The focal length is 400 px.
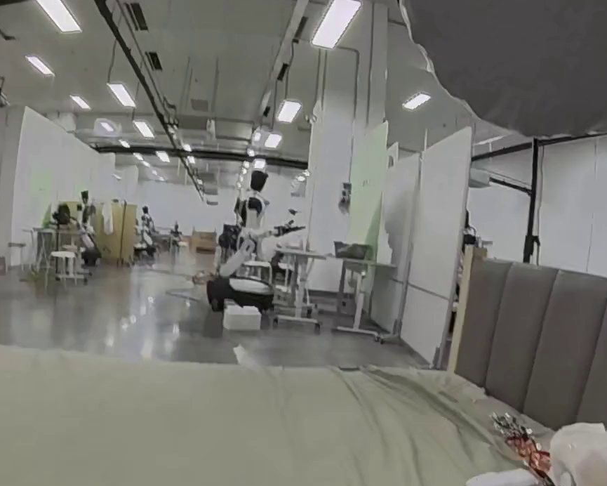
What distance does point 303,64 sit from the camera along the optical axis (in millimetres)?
6842

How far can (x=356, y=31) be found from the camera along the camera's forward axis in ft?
20.307

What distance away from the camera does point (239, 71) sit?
7510 millimetres

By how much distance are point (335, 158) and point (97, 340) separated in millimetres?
4511

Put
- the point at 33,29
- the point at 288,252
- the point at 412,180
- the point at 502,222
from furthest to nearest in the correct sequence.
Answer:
the point at 502,222 → the point at 33,29 → the point at 288,252 → the point at 412,180

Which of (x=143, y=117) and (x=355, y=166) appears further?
(x=143, y=117)

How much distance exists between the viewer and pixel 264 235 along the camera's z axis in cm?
413.8

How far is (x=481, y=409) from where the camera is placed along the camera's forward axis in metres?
0.809

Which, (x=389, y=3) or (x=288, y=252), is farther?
(x=389, y=3)

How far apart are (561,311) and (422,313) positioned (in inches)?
95.14

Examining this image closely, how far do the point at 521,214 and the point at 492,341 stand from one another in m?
8.947

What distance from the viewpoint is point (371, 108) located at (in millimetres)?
6253

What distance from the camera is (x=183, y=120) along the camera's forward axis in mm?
7785

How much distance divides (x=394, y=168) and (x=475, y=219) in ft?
17.718

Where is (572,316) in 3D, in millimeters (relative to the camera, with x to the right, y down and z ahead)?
(580, 124, 731)

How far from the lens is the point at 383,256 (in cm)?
386.6

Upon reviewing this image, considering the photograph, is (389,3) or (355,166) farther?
(389,3)

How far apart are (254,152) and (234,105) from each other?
1155mm

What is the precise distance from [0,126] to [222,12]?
4.330 metres

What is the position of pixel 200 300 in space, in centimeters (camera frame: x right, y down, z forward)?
(-122.6, 67.4, 460.4)

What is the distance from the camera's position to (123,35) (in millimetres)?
5644

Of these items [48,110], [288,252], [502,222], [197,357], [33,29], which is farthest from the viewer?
[502,222]

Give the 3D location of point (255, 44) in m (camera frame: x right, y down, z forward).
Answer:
(-0.764, -3.676, 6.845)
